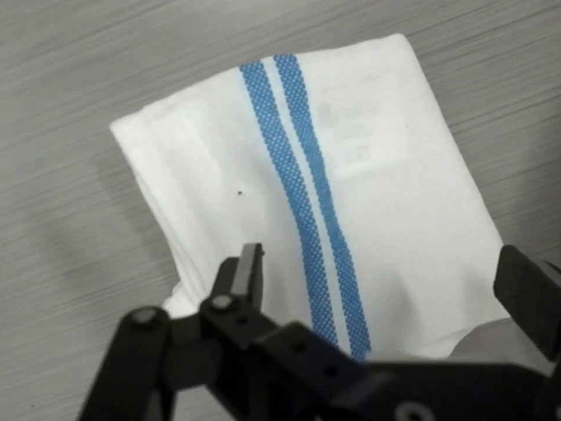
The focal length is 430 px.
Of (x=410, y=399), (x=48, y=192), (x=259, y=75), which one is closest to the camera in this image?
(x=410, y=399)

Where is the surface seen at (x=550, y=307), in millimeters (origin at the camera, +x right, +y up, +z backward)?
(82, -29, -127)

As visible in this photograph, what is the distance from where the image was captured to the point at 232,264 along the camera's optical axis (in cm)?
14.6

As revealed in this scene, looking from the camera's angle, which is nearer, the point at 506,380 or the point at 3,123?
the point at 506,380

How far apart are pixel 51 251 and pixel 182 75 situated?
122 mm

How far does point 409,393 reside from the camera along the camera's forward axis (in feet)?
0.249

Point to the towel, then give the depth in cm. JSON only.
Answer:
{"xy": [370, 198], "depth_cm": 19.4}

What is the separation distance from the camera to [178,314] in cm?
23.1

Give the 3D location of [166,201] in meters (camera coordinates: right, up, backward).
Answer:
(-0.053, 0.004, -0.201)

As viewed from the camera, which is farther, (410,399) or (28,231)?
(28,231)

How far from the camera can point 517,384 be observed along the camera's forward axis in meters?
0.089

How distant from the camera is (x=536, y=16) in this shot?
19.8 cm

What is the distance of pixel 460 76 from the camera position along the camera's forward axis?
207 mm

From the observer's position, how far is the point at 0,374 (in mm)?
266

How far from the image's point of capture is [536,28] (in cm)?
19.9

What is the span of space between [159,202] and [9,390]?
0.563 ft

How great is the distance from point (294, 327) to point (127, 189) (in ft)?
0.529

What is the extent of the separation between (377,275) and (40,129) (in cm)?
18.2
